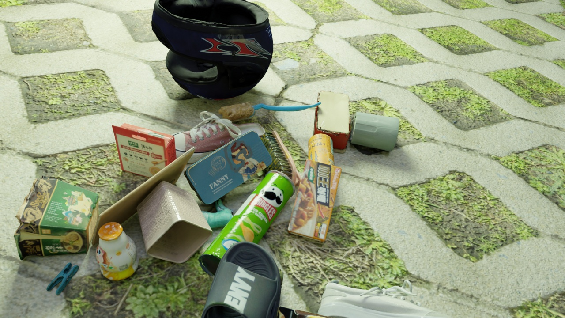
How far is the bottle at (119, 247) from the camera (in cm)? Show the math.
Edges: (115, 222), (115, 280)
Actual span: about 9.7 cm
Apparent span = 280 - 222 = 58 px
Focal length: about 410 px
Distance from the camera = focal length * actual span / apparent span = 410 * 9.7 / 58 = 68.6 cm
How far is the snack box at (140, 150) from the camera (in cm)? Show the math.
Edges: (117, 149), (175, 149)
Actual span: about 12.0 cm
Apparent span = 175 - 117 = 58 px
Distance from the camera = focal length * actual span / apparent span = 410 * 12.0 / 58 = 84.8 cm
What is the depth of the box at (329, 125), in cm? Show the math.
Edges: (340, 93), (334, 151)
Actual span: about 14.7 cm
Apparent span = sqrt((340 - 334)^2 + (151 - 93)^2) = 58 px
Distance from the camera = focal length * actual span / apparent span = 410 * 14.7 / 58 = 103.9 cm
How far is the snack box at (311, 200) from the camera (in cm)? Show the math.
Edges: (324, 163), (306, 237)
Actual span: about 15.1 cm
Apparent span = sqrt((324 - 306)^2 + (237 - 163)^2) = 76 px
Distance from the camera = focal length * actual span / apparent span = 410 * 15.1 / 76 = 81.5 cm
